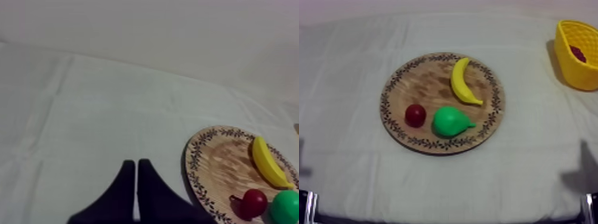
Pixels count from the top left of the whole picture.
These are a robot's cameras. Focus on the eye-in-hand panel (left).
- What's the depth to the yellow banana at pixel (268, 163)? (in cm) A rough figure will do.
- 43 cm.
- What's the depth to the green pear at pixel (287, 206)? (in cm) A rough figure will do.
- 32 cm.
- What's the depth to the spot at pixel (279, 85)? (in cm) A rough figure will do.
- 81 cm.
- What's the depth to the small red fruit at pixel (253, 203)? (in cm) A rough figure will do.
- 32 cm.
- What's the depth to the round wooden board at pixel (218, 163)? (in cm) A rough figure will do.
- 42 cm.
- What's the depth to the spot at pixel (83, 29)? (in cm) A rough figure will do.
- 61 cm.
